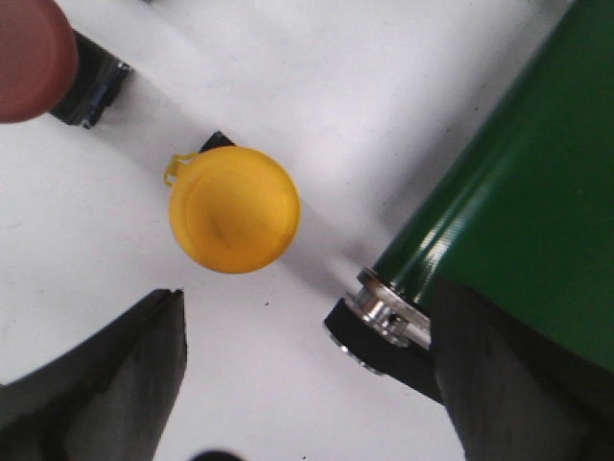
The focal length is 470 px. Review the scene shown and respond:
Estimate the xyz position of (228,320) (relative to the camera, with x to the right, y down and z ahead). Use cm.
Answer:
(-3.7, 5.2, 21.9)

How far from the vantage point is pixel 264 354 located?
0.738 ft

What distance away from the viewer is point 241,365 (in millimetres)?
224

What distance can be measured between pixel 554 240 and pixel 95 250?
18.0 cm

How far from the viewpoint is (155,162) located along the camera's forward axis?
0.664 ft

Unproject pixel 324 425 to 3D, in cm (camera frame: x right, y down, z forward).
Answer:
(0.8, 10.8, 23.7)

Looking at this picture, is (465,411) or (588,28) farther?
(588,28)

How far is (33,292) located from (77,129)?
7.2 cm

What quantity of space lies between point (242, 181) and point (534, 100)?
99 millimetres

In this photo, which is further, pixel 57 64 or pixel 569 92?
pixel 569 92

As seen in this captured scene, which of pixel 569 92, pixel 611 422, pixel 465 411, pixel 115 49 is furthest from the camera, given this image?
pixel 115 49

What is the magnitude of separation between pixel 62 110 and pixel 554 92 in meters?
0.161

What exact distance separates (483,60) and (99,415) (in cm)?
21.1

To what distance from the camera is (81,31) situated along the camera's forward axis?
18.9cm

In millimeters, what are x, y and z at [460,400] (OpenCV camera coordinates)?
(34, 43, 106)

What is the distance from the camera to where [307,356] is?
0.229 metres

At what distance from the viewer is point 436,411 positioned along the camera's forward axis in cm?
24.7

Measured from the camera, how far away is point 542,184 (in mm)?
157

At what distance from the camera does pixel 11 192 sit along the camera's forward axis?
0.194 m

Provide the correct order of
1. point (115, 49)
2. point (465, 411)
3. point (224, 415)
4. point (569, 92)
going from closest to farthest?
point (465, 411) < point (569, 92) < point (115, 49) < point (224, 415)

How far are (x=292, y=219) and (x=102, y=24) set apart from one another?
120 millimetres

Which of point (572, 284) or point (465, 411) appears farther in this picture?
point (572, 284)

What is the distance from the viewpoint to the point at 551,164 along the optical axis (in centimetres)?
15.6
